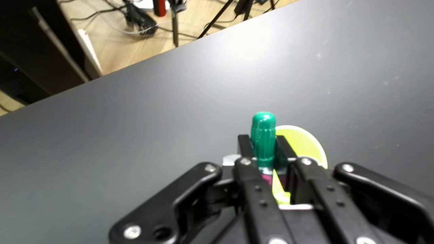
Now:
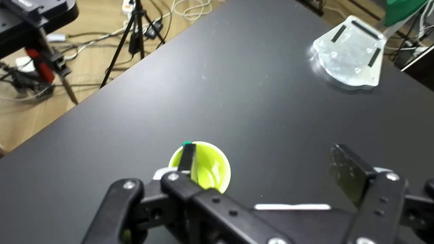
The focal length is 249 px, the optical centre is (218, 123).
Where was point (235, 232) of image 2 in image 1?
on the gripper
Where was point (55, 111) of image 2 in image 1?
[151, 51]
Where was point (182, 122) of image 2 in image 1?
[279, 99]
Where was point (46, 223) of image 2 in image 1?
[120, 153]
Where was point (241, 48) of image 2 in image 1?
[377, 33]
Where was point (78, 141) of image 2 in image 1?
[169, 83]
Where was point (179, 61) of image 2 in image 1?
[297, 29]
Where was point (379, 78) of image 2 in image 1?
out of view
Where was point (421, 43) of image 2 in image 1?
out of view
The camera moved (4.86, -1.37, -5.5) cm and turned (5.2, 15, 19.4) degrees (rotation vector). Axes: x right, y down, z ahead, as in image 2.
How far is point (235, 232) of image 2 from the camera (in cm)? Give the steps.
Match in image 1: it moves with the camera, so can't triangulate
Depth: about 7.5 cm
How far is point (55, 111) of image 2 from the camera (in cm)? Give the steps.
Match in image 1: (151, 51)
Lens distortion: small
Without the rotation = (151, 51) rotated by (-5.2, -15, -19.4) degrees = (58, 108)
Parallax in x = 58 - 55 = 3 px, too small to triangulate
Depth: about 121.1 cm
